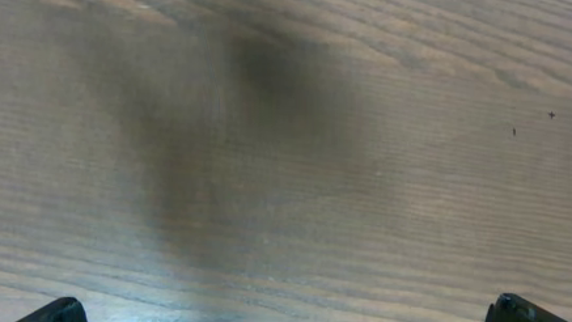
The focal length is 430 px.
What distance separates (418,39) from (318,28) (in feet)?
0.25

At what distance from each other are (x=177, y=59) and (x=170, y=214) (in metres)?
0.10

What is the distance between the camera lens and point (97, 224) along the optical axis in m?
0.25

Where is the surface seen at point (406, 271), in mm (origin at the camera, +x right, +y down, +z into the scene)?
(80, 73, 279)

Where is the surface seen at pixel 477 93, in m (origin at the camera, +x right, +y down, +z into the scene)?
(0.144, -0.051, 0.318)

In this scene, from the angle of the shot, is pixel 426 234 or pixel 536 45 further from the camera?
pixel 536 45

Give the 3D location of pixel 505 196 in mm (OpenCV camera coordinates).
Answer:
(159, 26, 305)

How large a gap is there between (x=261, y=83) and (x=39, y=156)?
0.14 m

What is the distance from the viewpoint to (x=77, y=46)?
0.27 metres

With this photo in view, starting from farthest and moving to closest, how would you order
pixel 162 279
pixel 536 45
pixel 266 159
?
pixel 536 45 → pixel 266 159 → pixel 162 279

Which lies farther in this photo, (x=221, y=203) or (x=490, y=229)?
(x=490, y=229)

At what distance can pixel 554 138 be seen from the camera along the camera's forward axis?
1.060 ft

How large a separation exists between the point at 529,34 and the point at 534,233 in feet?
0.52

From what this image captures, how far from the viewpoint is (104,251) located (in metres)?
0.25

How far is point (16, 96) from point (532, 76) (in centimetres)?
36.5

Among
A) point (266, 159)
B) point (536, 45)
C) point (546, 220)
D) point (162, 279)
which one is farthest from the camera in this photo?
point (536, 45)

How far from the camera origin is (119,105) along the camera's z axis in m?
0.27

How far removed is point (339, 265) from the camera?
272 mm

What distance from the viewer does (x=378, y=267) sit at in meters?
0.28

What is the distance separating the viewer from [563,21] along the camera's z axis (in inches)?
13.71

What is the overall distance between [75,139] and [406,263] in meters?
0.22

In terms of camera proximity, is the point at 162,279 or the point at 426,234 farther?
the point at 426,234

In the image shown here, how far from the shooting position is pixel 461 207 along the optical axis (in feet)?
0.97
